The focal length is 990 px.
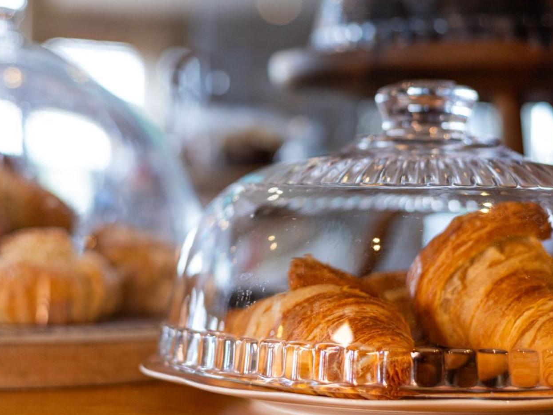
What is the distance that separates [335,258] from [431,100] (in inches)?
5.2

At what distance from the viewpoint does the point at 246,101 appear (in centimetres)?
440

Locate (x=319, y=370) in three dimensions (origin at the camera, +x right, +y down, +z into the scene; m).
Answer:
(0.02, 0.08, 0.47)

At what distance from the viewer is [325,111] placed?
4.41 metres

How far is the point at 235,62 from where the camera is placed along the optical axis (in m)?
4.40

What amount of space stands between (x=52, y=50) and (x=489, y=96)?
1.65ft

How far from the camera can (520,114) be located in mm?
1096

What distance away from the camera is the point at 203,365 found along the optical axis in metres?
0.53

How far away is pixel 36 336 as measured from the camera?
646 mm

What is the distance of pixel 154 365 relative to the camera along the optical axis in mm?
574

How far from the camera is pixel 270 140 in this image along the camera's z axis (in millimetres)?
2628

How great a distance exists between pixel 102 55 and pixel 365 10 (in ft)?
14.0

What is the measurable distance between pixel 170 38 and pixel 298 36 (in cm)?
104

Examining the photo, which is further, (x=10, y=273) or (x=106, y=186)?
(x=106, y=186)

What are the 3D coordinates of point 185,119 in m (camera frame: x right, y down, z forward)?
(-0.29, -0.28, 3.14)

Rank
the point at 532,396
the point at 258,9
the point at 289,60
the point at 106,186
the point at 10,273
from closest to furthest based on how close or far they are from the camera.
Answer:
the point at 532,396 → the point at 10,273 → the point at 106,186 → the point at 289,60 → the point at 258,9

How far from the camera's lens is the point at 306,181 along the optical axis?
1.87 feet

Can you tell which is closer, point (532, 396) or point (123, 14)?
point (532, 396)

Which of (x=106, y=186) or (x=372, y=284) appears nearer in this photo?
(x=372, y=284)

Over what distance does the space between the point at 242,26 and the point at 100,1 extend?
41.3 inches

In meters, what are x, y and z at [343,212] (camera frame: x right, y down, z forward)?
(0.04, 0.00, 0.54)

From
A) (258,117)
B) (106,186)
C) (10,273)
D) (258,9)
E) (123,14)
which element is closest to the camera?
(10,273)

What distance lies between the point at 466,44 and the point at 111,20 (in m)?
4.45
